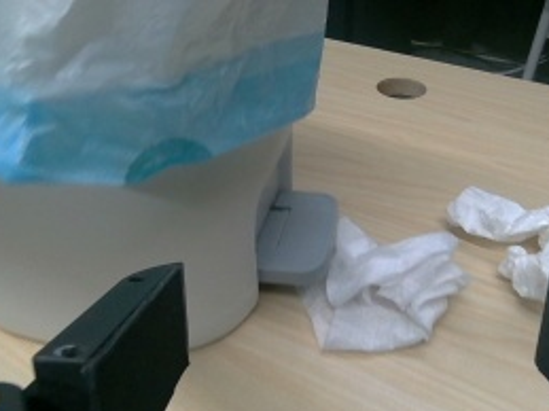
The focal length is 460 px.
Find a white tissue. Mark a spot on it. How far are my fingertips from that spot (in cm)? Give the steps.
Where the fingertips would meet: at (353, 281), depth ≈ 11.2 cm
White tissue: at (378, 301), depth ≈ 24.3 cm
Ahead = object depth - fingertip depth = 24.3 - 11.2 = 13.1 cm
Right of the fingertips ≈ 2.3 cm
Down from the fingertips ≈ 1.9 cm
Straight-line distance = √(ahead² + right² + down²) = √(13.1² + 2.3² + 1.9²) = 13.4 cm
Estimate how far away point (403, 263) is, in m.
0.233
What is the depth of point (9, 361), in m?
0.229
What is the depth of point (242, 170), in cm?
18.4
